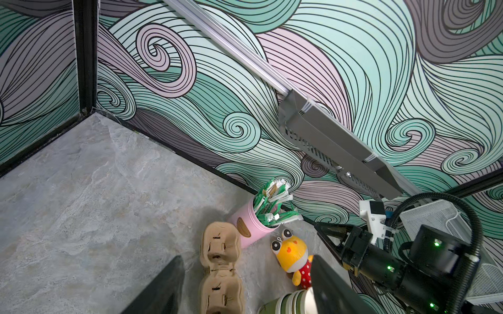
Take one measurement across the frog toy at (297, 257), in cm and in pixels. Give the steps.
Actual size ≈ 9.9 cm
Endpoints: (282, 268), (307, 250)
Apparent size = sqrt((307 - 282)^2 + (268 - 250)^2) = 31 px
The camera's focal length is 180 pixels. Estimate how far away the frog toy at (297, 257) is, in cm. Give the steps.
Distance = focal length * actual size / apparent size = 180 * 9.9 / 31 = 57.5 cm
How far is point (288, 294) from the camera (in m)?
0.421
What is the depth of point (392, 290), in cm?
29.3
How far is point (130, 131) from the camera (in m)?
0.575
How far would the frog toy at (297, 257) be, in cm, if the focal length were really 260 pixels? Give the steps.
Distance = focal length * actual size / apparent size = 260 * 9.9 / 31 = 83.0 cm
